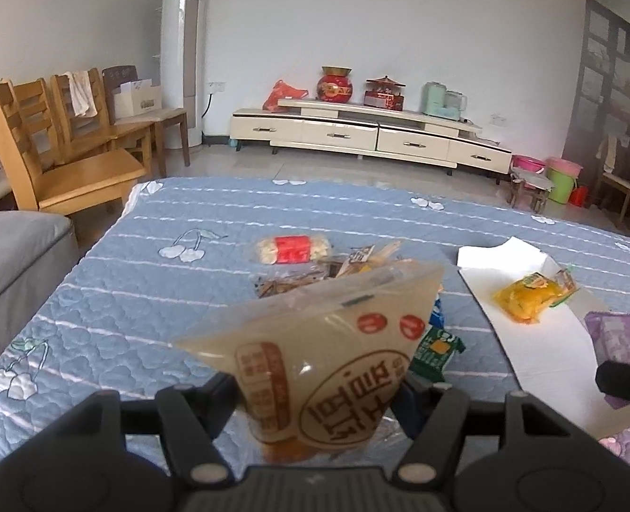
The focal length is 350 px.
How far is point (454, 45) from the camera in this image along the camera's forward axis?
7.243 ft

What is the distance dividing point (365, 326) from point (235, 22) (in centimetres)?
283.4

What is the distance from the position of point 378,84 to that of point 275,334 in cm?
264.6

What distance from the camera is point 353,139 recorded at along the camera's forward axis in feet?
8.130

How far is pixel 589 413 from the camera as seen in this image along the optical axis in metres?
0.240

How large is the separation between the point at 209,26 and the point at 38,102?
1.529 meters

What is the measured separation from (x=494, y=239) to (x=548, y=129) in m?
2.765

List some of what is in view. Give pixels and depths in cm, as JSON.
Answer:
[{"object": "beige pouch", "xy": [325, 362], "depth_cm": 11.1}]

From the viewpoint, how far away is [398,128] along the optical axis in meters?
2.425

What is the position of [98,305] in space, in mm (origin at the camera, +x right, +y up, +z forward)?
(-229, -47, 325)

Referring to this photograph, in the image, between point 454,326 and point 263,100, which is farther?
point 263,100

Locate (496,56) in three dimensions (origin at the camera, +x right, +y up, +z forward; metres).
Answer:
(1.403, 1.599, 2.196)

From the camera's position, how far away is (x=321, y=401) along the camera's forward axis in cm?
11.0

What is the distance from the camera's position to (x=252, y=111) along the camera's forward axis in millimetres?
2494

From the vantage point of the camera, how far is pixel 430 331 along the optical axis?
1.002ft

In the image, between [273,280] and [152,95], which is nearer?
[273,280]

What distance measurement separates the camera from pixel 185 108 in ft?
7.630
